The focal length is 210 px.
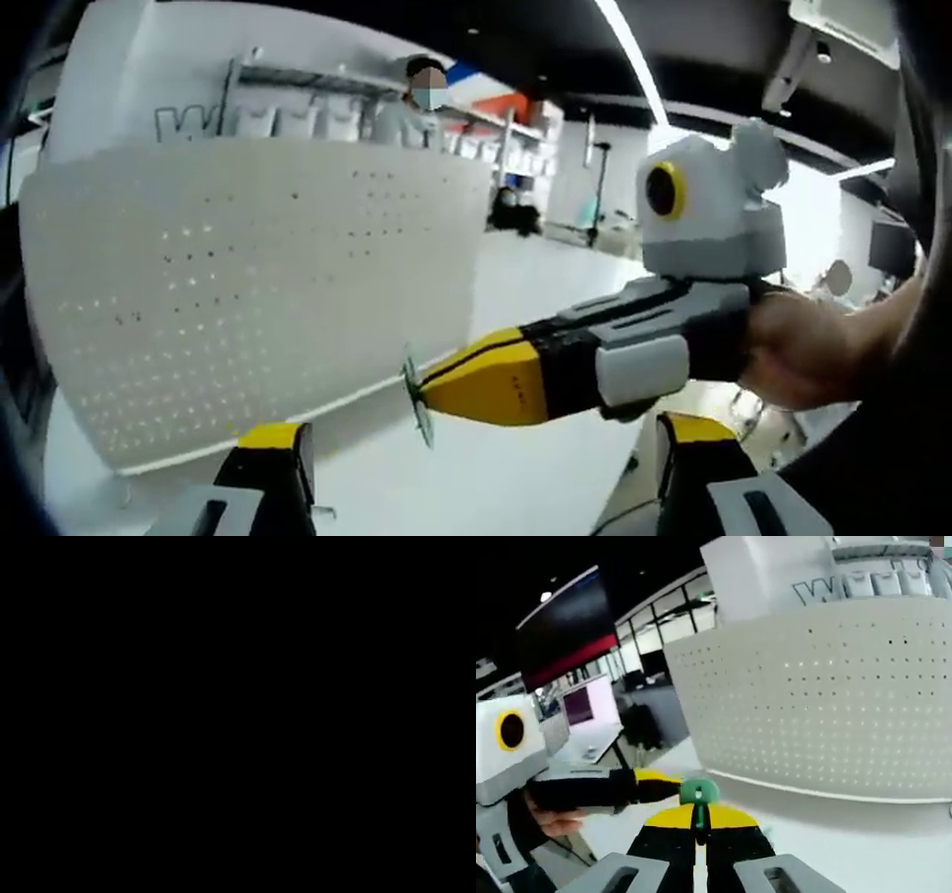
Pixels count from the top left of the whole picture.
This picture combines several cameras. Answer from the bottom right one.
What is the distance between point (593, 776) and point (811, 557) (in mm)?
2929

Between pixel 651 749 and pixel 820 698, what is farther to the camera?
pixel 651 749

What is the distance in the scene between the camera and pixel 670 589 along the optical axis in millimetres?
3693

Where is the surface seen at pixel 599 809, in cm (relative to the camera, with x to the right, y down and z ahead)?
(-9.4, 8.1, 14.2)

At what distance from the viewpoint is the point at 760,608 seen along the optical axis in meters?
2.351

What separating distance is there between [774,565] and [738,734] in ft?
8.924

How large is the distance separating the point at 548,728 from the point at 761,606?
3.907m

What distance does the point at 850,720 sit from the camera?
0.294 metres

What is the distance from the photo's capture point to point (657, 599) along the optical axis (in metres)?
4.012

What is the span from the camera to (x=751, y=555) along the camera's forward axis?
2.058m

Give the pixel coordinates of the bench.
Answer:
(873,858)

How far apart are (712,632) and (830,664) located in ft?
0.744

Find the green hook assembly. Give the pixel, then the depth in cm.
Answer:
(698, 794), 12.1 cm

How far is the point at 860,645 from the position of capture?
0.238m

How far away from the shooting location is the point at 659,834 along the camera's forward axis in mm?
72

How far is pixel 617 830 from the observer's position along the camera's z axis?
16.55 inches

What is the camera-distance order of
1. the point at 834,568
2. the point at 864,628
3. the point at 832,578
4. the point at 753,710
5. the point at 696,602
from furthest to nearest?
the point at 696,602
the point at 832,578
the point at 834,568
the point at 753,710
the point at 864,628

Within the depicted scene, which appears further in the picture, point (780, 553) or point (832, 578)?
point (780, 553)

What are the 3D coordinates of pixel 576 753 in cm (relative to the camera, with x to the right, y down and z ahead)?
(-53.3, 16.0, 67.9)
